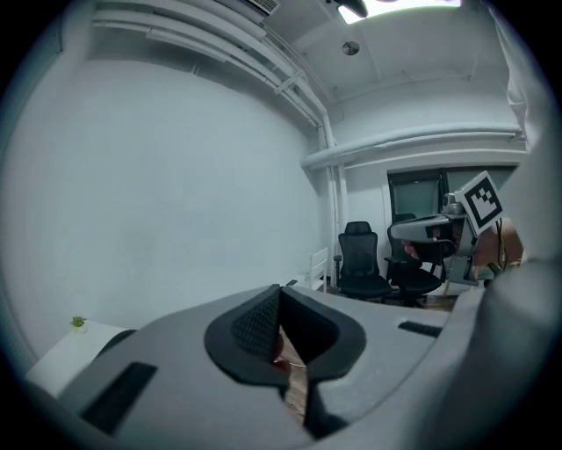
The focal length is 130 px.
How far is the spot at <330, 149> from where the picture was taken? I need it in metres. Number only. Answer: 1.55
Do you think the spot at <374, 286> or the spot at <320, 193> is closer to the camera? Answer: spot at <374, 286>
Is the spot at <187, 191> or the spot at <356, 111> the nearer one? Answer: spot at <187, 191>
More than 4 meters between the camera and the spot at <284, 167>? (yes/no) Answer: no
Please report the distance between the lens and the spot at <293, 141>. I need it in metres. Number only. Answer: 1.80
